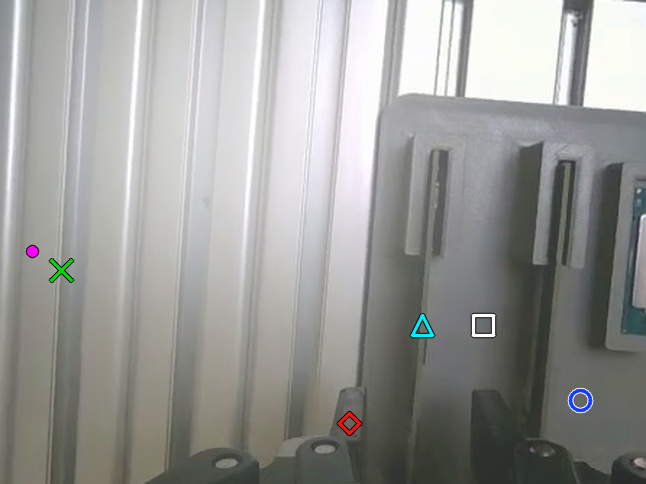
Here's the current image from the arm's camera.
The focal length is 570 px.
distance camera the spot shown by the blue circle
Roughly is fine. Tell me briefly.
Roughly 179 millimeters from the viewpoint.
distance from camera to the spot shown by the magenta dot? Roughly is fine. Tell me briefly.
Somewhere near 199 millimeters.
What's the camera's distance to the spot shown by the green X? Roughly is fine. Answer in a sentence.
Its depth is about 200 millimeters.
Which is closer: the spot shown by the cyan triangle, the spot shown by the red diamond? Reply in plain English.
The spot shown by the red diamond, by the look of it.
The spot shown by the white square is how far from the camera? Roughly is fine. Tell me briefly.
180 millimeters from the camera.
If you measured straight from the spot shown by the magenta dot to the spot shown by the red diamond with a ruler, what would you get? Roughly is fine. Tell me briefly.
132 millimeters or so.
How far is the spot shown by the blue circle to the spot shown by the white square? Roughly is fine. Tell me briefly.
Around 41 millimeters, point to point.
